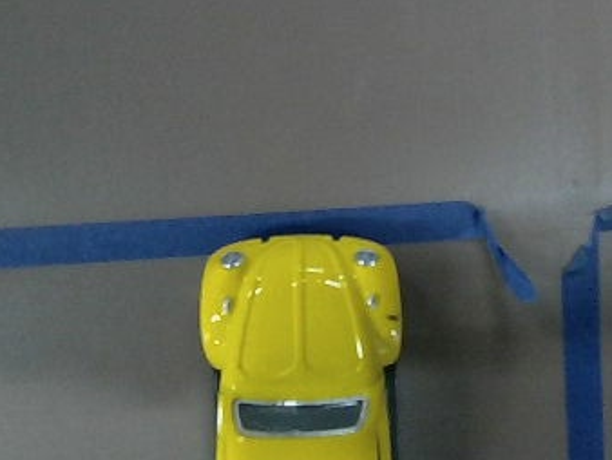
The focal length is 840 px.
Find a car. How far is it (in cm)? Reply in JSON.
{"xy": [301, 312], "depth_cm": 19.7}
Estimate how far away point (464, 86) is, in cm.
21.6
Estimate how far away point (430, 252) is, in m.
0.221
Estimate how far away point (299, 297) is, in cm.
19.7
